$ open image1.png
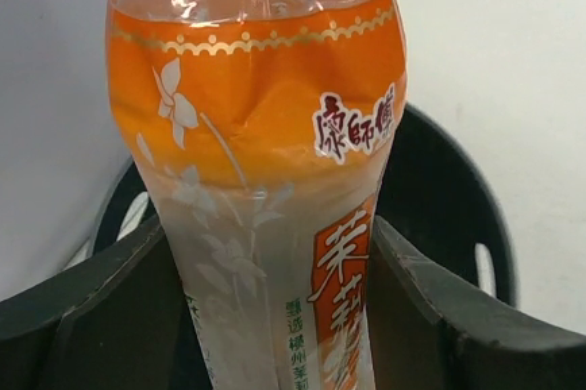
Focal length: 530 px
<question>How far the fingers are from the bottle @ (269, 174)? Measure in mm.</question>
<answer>56 mm</answer>
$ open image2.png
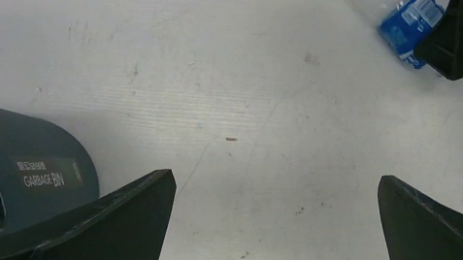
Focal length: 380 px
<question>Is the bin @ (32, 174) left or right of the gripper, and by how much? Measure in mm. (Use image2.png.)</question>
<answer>left: 163 mm</answer>
